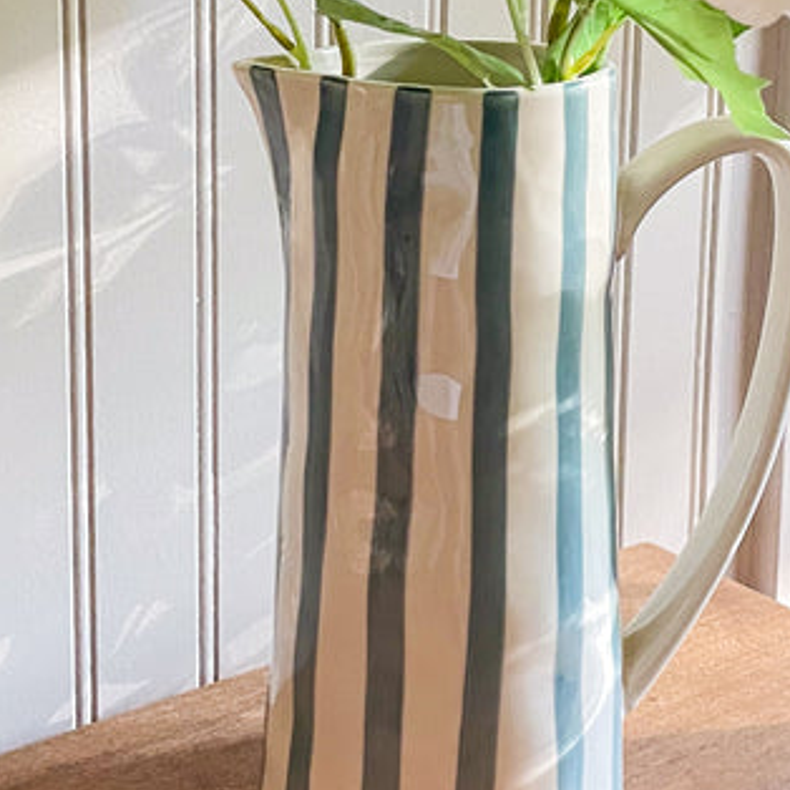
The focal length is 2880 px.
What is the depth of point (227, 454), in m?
1.106
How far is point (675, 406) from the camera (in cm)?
123.4
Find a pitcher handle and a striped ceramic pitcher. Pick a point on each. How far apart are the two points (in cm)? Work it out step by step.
Pitcher handle: pixel (763, 381), depth ~ 95.2 cm
Striped ceramic pitcher: pixel (474, 474), depth ~ 87.8 cm
Gap across the image ~ 10.2 cm
Depth gap = 95.2 - 87.8 = 7.4 cm
Total distance = sqrt(gap across the image**2 + depth gap**2) = sqrt(10.2**2 + 7.4**2) = 12.6 cm
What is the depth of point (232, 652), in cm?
112.4
